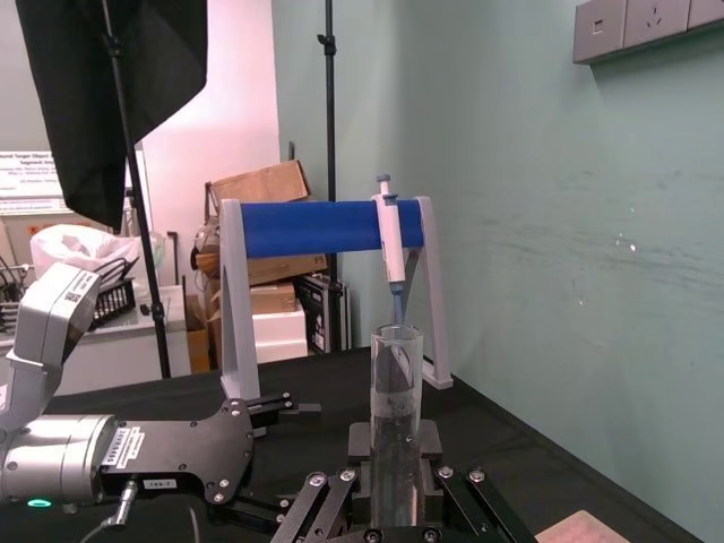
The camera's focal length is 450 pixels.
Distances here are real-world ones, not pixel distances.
[INFO] the spot at (13, 308) to the spot at (421, 319) dist: 106.4 cm
[INFO] front-most of the spot at (565, 19), the spot at (421, 319): The spot at (565, 19)
[INFO] far object the spot at (171, 224) vs the spot at (13, 308): The spot at (171, 224)
[INFO] deeper object, the spot at (218, 71) vs the spot at (569, 75): The spot at (218, 71)
